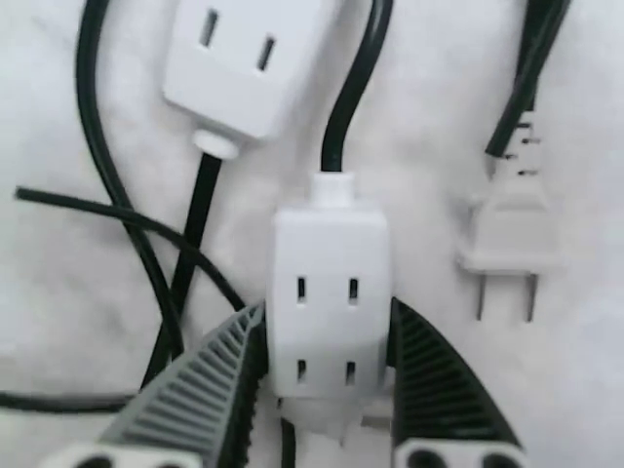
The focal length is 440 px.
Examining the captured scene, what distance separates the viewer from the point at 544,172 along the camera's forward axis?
100mm

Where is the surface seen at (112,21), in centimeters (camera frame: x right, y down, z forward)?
(-3.8, -4.1, 8.8)

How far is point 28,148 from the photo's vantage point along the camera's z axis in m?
0.099

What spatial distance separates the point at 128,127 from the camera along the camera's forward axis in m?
0.097

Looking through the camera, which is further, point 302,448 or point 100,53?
point 302,448

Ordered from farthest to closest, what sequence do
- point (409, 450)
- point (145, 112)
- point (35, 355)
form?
point (35, 355), point (145, 112), point (409, 450)

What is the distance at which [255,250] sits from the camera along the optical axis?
0.358 feet

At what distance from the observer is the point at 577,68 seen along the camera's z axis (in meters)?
0.090

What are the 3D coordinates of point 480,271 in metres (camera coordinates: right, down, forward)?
(0.043, 0.010, 0.109)

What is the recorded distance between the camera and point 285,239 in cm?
9.6

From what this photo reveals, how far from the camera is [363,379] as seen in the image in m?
0.107

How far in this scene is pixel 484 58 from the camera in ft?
0.294

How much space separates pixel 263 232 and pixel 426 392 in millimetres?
50

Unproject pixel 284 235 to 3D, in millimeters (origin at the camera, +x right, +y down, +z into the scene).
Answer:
(-4, 1, 96)

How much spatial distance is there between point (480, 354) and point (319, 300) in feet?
0.174

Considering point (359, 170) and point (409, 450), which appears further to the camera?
point (359, 170)

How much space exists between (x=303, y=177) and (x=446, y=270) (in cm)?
4.3

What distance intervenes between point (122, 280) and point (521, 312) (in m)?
0.103

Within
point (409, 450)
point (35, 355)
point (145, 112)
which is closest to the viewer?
point (409, 450)

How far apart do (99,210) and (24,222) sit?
0.071 ft

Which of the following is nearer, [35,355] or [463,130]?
[463,130]

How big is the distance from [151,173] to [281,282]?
3.9 cm

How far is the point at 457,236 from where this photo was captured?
107 mm
